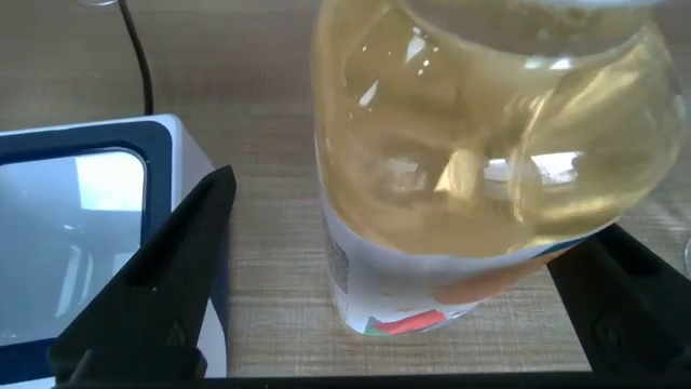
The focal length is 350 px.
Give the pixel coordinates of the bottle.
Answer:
(486, 161)

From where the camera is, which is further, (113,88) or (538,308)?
(113,88)

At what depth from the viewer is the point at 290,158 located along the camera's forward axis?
22.0 cm

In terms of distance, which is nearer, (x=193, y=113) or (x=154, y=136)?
(x=154, y=136)

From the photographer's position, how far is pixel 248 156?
22.0 cm

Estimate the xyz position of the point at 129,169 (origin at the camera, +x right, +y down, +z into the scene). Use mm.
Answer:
(-84, -10, 137)

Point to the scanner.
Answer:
(76,239)

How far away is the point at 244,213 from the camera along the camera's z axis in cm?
20.2

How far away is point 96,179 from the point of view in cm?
13.7

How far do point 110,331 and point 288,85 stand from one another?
209 millimetres

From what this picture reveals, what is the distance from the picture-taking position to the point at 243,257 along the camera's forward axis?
0.621 feet

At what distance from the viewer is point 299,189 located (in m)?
0.21

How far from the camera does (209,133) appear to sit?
227 millimetres

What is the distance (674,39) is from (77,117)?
444mm

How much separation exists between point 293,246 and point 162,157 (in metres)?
0.08

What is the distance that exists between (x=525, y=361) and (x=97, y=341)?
180 millimetres

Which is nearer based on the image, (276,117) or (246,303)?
(246,303)

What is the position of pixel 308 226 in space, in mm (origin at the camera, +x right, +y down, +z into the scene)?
(-20, 19, 200)

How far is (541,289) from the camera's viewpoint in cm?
18.6
